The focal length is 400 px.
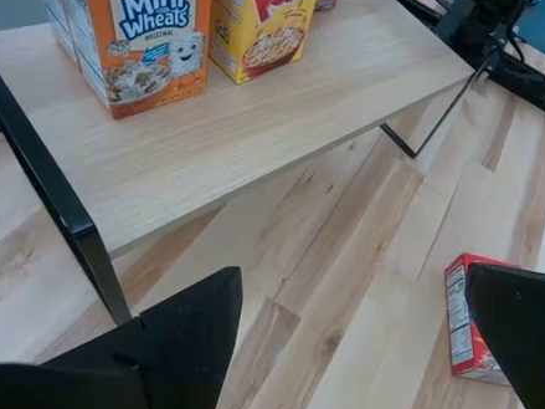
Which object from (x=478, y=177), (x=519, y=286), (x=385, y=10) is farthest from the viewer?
(x=478, y=177)

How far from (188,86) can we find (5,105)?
0.111 meters

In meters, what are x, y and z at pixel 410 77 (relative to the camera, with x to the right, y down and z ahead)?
(0.134, -0.123, 0.381)

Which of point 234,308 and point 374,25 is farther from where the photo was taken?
point 374,25

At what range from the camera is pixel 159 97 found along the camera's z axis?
0.294 m

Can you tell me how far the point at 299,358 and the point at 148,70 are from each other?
27.0 cm

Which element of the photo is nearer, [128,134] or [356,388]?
[128,134]

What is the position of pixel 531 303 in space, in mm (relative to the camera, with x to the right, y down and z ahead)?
(51, 19, 73)

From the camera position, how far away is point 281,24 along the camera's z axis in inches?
12.17

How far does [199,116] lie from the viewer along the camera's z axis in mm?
304

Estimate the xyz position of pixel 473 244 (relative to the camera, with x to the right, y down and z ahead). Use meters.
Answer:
(0.250, 0.049, 0.475)

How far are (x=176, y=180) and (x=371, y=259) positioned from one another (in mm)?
251

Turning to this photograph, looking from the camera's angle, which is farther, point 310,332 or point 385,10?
point 385,10

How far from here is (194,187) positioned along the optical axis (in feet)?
0.892

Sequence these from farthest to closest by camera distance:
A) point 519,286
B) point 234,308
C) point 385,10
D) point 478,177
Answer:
point 478,177 > point 385,10 > point 234,308 > point 519,286

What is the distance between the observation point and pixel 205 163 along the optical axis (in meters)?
0.284

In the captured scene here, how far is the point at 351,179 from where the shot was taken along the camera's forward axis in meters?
0.494

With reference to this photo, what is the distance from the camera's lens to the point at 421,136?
1.834 feet

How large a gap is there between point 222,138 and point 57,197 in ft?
0.390

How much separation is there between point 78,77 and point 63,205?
0.132 meters

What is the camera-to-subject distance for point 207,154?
28.8 centimetres

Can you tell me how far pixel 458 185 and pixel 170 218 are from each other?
1.355 feet

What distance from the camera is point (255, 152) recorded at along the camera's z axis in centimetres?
29.6
